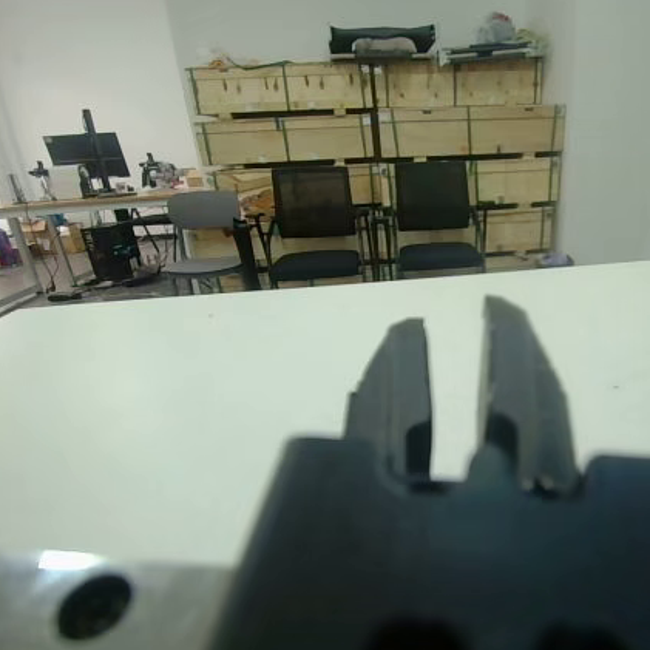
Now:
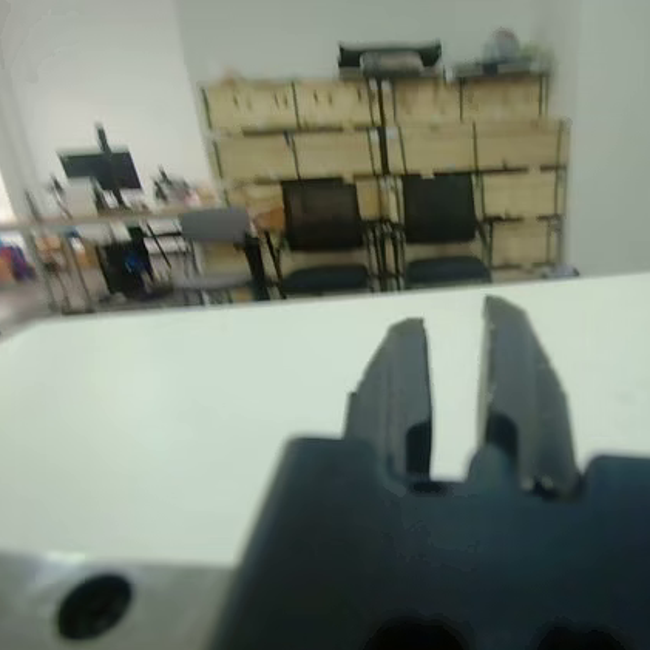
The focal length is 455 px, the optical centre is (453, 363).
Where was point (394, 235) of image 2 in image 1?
[386, 220]
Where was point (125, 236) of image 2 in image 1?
[112, 220]
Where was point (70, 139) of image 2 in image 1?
[56, 127]
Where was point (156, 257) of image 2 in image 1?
[144, 241]
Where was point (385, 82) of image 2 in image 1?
[377, 66]
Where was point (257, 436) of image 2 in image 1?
[248, 429]
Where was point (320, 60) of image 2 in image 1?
[311, 41]
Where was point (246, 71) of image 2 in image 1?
[234, 52]
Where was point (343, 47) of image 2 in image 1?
[334, 28]
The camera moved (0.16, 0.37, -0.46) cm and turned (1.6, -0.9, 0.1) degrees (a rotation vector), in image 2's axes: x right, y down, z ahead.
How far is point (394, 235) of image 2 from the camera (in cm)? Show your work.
Match in image 1: (386, 220)
Lens distortion: small
Corrected for the turn = (386, 220) rotated by (-1.6, 0.9, -0.1) degrees = (394, 234)
Disparity in y = 234 - 235 = -1 px, too small to triangulate
Depth by eye ≈ 258.6 cm
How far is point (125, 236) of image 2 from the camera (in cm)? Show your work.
Match in image 1: (112, 220)
Lens distortion: small
Corrected for the turn = (112, 220) rotated by (-1.6, 0.9, -0.1) degrees = (126, 236)
Disparity in x = 126 - 125 = 1 px, too small to triangulate
Depth by eye ≈ 311.3 cm
